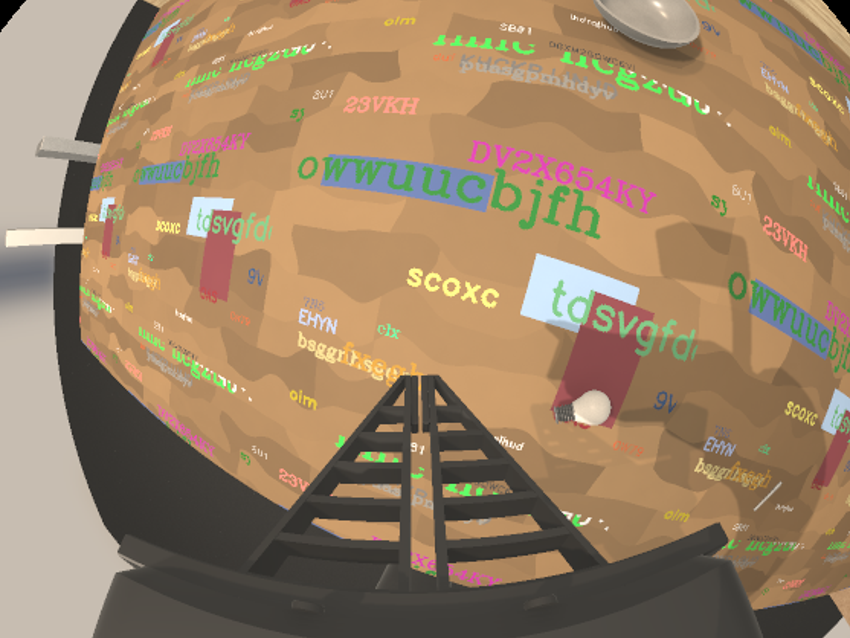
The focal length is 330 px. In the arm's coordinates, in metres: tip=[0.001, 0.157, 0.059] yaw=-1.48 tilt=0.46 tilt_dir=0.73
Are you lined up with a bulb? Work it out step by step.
Bulb: pixel (585, 409)
Where the gripper would land: (465, 333)
Gap right in the image ≈ 0.078 m
Gap up in the image ≈ -0.040 m
Image right, in the arm's axes = (cos(yaw), sin(yaw)) = (cos(-1.48), sin(-1.48)) = (0.091, -0.996)
Image up, in the arm's axes = (-sin(yaw), cos(yaw)) = (0.996, 0.091)
Move = gap right * image right + gap up * image up = 0.078 * (0.091, -0.996) + (-0.040) * (0.996, 0.091) = (-0.033, -0.081) m
New position = tip + move = (0.001, 0.157) + (-0.033, -0.081) = (-0.032, 0.076) m
Length of the move = sqrt((-0.033)^2 + (-0.081)^2) = 0.087 m
Lined up (within 0.02 m)? 0.087 >= 0.02, so no
